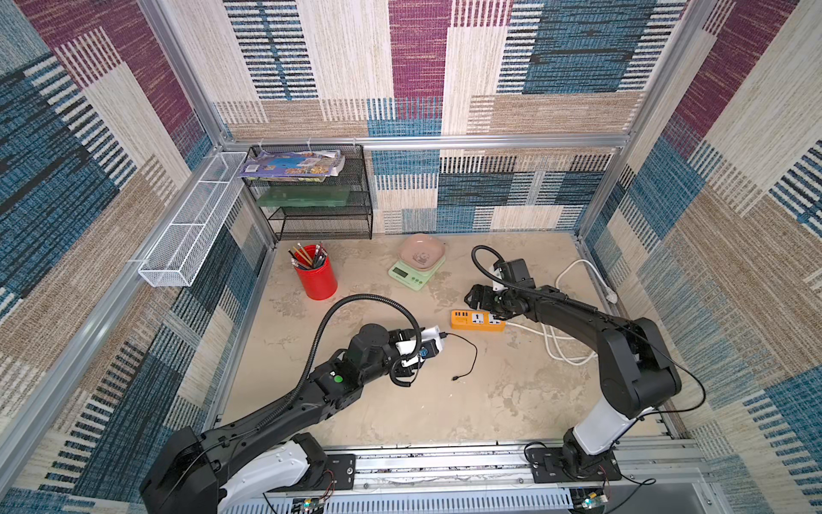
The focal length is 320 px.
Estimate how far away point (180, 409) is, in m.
0.787
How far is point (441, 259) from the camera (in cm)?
110.4
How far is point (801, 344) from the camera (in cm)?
56.2
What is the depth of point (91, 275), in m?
0.571
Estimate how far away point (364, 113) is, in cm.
90.4
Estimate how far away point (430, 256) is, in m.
1.116
